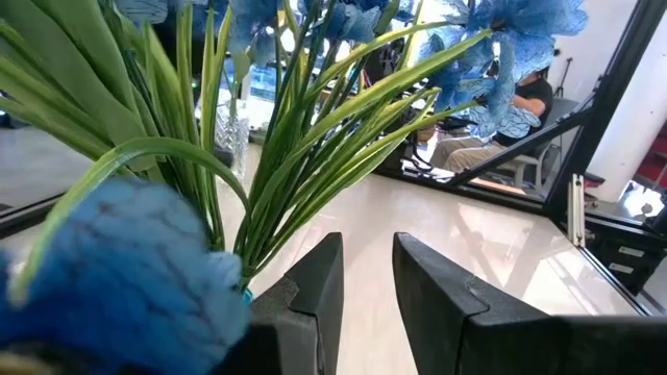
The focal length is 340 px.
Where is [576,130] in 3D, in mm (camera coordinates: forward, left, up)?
(636, -457, 115)

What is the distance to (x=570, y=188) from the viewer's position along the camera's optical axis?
2.173 feet

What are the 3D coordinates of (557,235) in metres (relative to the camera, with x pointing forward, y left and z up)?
(0.640, -0.421, -0.086)

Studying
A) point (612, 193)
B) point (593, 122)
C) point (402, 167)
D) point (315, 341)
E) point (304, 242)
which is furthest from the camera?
point (612, 193)

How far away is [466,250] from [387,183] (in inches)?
10.00

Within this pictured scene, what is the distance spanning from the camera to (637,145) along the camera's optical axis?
2.662 m

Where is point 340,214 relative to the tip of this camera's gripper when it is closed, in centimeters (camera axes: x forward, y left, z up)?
(44.7, 0.5, -1.9)

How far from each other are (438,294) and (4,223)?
467 millimetres

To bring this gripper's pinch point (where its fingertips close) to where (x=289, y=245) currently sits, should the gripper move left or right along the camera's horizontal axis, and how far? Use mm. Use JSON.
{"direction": "left", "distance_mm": 74}

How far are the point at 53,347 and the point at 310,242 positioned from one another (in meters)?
0.431

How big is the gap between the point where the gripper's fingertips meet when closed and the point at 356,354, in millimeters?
238

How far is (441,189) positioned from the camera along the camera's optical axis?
75.0 cm

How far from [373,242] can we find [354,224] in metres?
0.052

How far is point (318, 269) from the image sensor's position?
0.079m

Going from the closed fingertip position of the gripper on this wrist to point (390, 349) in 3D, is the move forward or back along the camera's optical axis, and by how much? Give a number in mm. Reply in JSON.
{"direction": "forward", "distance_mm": 212}

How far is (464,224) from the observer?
611mm

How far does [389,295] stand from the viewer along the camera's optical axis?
0.394 metres

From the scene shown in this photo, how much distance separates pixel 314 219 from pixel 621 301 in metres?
0.450

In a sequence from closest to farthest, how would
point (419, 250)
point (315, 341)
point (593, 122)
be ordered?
point (315, 341) → point (419, 250) → point (593, 122)

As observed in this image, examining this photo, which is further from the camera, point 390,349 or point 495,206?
point 495,206

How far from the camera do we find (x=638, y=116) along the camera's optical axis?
262.3cm

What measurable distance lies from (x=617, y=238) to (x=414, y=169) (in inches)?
16.96

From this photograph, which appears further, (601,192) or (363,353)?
(601,192)

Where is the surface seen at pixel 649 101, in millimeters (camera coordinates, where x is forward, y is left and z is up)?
(2576, -2414, 690)

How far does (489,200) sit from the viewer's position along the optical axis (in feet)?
2.398

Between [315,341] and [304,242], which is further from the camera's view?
[304,242]

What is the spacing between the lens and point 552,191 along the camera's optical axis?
0.688 metres
